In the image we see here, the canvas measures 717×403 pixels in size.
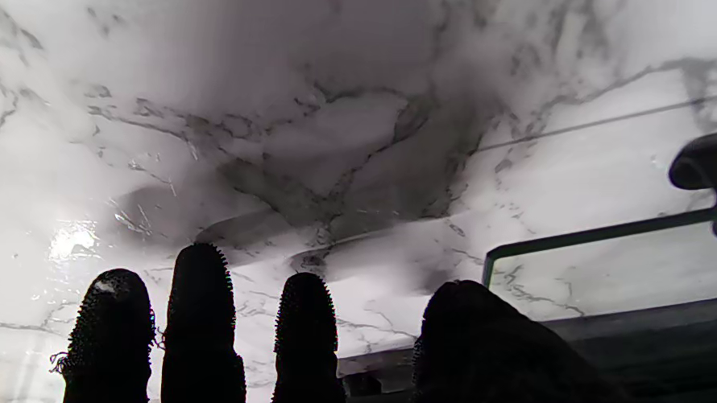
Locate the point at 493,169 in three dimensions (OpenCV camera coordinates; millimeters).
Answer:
(38, -9, 133)

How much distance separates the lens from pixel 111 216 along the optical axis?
4.89 inches

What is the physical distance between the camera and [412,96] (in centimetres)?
10.8

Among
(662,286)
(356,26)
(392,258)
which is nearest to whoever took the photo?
(356,26)

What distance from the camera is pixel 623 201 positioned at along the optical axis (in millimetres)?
154

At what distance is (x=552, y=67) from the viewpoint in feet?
0.355

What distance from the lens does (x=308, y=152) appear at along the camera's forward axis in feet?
0.383

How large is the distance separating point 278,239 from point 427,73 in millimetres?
71

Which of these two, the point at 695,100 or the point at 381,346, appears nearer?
the point at 695,100

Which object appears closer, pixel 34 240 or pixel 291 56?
pixel 291 56

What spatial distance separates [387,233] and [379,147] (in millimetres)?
40

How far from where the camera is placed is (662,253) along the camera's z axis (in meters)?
0.183

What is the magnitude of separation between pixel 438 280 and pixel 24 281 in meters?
0.156

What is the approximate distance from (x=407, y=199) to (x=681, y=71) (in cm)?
7.2

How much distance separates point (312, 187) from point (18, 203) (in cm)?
8.4

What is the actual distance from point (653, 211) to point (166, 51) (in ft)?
0.524

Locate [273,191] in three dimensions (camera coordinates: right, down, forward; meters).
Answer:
(-0.025, -0.003, 0.126)

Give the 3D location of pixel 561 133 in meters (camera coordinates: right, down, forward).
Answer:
(0.053, -0.018, 0.126)

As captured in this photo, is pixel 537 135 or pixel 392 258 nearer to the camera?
pixel 537 135

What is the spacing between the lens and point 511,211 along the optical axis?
149mm

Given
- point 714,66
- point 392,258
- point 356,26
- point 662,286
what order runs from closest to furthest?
point 356,26, point 714,66, point 392,258, point 662,286

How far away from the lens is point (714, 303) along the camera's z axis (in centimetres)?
22.9

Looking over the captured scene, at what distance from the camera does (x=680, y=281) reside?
0.205m
